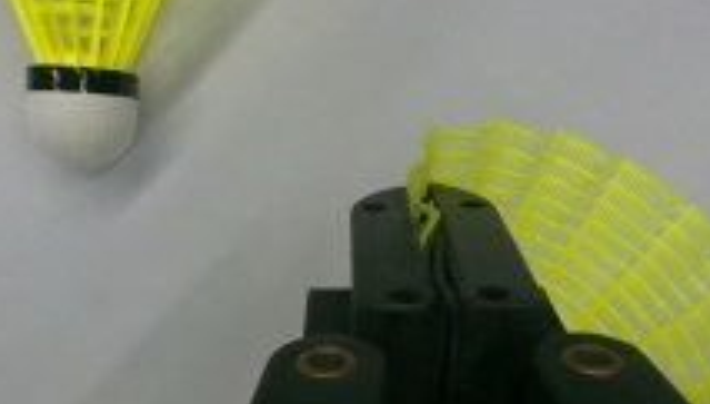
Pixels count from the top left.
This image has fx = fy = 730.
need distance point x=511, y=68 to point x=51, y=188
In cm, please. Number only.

13.0

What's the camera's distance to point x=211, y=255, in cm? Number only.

19.2

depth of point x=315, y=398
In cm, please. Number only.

7.3

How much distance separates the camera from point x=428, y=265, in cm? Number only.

10.2

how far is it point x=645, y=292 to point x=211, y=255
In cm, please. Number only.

10.9

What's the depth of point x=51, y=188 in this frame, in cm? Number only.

19.8

